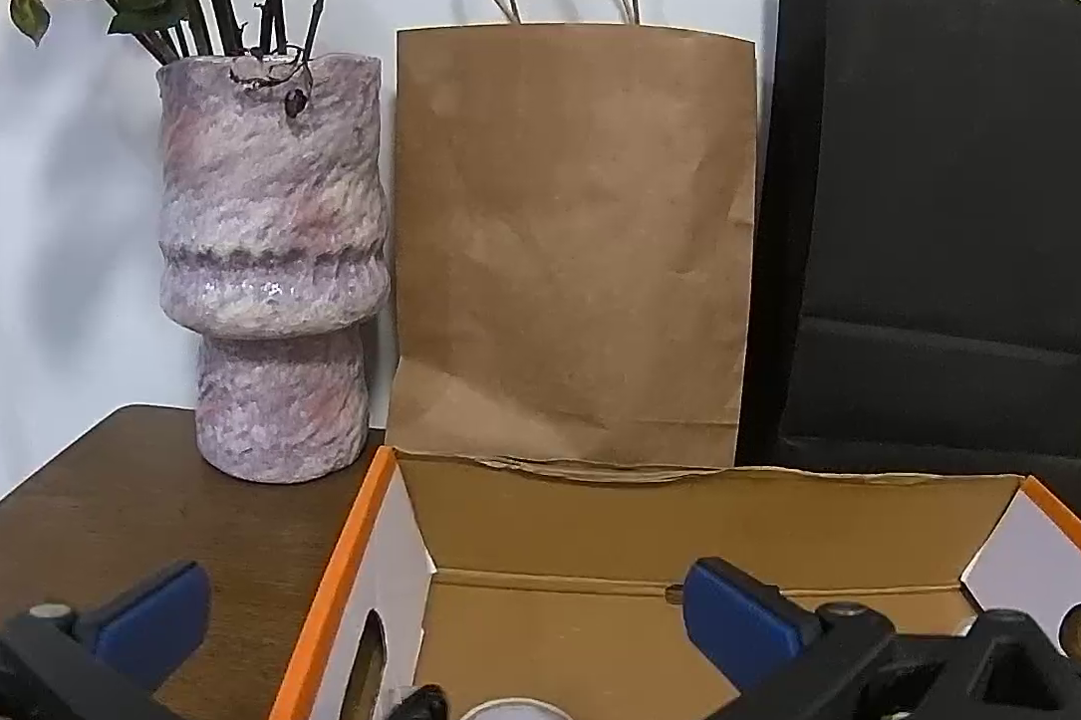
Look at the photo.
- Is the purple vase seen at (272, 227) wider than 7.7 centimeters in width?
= yep
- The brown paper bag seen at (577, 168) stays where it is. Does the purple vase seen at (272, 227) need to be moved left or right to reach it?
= right
